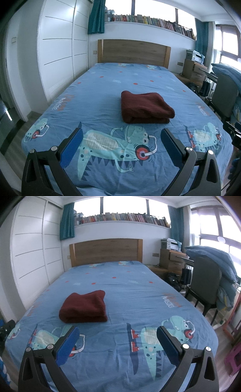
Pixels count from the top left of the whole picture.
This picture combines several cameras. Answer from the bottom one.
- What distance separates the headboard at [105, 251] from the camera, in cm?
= 173.2
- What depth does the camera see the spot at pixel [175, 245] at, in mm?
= 1524
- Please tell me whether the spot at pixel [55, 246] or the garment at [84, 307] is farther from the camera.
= spot at pixel [55, 246]
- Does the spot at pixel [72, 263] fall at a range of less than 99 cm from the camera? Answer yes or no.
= No
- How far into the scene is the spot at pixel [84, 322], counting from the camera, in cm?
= 43.2
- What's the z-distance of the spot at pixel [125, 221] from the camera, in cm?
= 142.8
